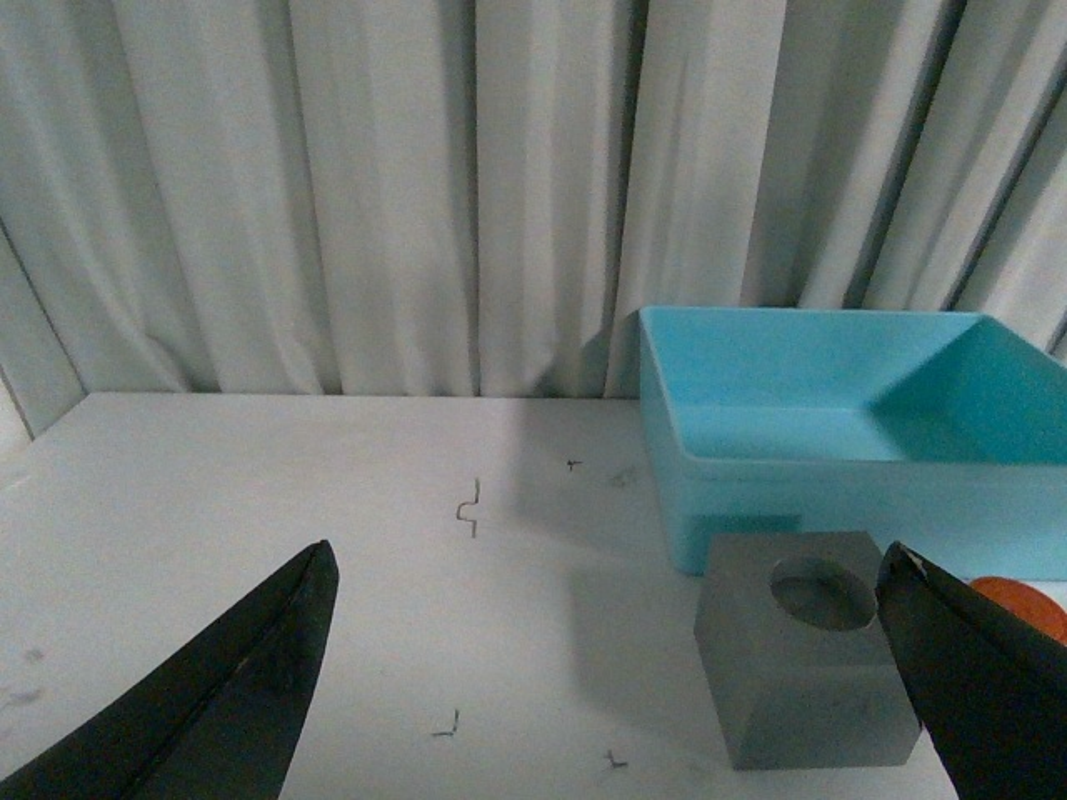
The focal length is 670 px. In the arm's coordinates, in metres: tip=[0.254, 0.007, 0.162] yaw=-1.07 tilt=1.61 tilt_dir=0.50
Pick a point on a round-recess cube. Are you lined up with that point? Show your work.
Round-recess cube: pixel (802, 677)
Where the gripper would land if lowered straight down: below the picture
Gap right in the picture ~ 0.118 m
Gap up in the picture ~ 0.126 m
Picture right, in the arm's axes = (cos(yaw), sin(yaw)) = (cos(-1.07), sin(-1.07)) = (0.480, -0.877)
Picture up, in the arm's axes = (-sin(yaw), cos(yaw)) = (0.877, 0.480)
Move = gap right * picture right + gap up * picture up = 0.118 * (0.480, -0.877) + 0.126 * (0.877, 0.480) = (0.167, -0.043) m
New position = tip + move = (0.254, 0.007) + (0.167, -0.043) = (0.421, -0.036) m
Distance to move = sqrt(0.167**2 + (-0.043)**2) = 0.172 m
Lined up (within 0.02 m)? 0.172 >= 0.02, so no
